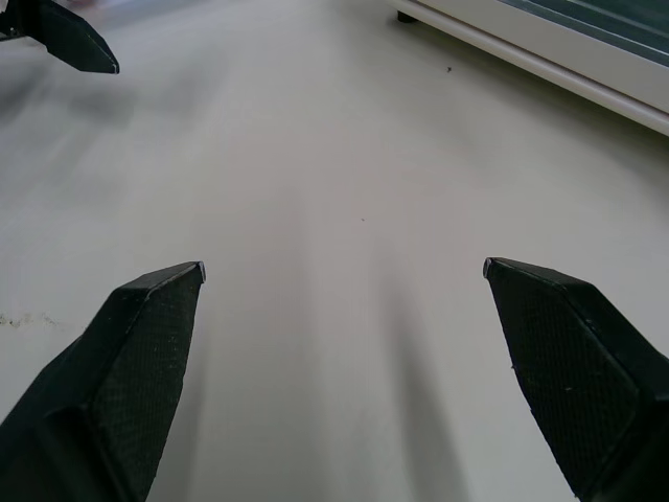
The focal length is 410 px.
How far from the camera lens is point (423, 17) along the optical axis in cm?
27.0

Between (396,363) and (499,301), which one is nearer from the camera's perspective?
(499,301)

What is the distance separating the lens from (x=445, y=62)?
0.286 metres

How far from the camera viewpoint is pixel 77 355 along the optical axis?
2.45 inches

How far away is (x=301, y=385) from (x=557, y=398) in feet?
0.305

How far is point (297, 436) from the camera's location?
5.37 inches

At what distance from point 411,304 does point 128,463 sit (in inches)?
4.78

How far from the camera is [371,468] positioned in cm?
12.9

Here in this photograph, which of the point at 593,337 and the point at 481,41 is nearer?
the point at 593,337

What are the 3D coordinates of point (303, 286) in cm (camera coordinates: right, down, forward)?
(-1.0, 1.6, 17.6)

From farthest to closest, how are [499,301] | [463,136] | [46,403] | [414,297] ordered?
[463,136], [414,297], [499,301], [46,403]

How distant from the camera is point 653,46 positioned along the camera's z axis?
0.198 m

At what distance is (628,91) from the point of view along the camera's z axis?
0.645 ft

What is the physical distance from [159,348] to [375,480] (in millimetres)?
87

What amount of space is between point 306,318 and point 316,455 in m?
0.051

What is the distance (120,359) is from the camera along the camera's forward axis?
62 mm

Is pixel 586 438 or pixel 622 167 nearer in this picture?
pixel 586 438

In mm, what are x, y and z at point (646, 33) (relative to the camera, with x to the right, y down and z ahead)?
(161, -107, 207)

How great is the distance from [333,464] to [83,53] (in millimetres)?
244

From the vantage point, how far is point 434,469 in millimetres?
127

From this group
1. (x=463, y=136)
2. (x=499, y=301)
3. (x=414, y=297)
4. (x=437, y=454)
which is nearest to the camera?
(x=499, y=301)

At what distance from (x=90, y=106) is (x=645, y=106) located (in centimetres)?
32.7

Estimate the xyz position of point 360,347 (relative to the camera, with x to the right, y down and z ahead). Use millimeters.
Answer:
(13, 38, 156)
